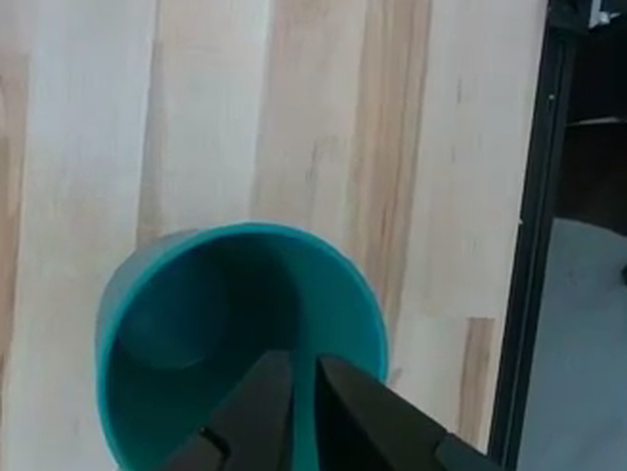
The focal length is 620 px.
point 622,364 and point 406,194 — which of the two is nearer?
point 406,194

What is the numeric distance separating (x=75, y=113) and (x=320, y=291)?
11.7cm

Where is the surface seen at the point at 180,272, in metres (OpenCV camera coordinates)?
(-0.053, 0.015, 0.243)

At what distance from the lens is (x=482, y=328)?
0.311m

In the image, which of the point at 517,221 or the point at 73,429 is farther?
the point at 517,221

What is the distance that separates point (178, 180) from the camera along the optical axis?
0.797ft

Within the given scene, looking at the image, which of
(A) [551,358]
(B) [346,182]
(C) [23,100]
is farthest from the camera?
(A) [551,358]

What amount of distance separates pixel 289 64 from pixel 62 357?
0.149 m

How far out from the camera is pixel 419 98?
28.8cm

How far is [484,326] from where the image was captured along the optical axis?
12.26 inches

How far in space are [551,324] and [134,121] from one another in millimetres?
1311

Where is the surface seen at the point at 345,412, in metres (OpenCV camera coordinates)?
(0.004, 0.023, 0.080)

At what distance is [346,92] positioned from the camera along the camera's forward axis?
10.72 inches

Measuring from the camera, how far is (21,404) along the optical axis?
221 mm

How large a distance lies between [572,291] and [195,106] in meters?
1.318

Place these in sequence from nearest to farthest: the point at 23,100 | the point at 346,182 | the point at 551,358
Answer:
1. the point at 23,100
2. the point at 346,182
3. the point at 551,358

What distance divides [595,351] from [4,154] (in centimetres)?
146.8

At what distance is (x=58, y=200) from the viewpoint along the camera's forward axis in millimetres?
224

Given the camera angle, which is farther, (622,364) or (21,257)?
(622,364)

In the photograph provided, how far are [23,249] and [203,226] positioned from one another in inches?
2.73

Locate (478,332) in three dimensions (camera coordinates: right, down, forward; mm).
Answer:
(80, 48, 310)

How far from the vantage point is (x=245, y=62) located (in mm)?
252

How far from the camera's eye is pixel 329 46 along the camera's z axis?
268 mm
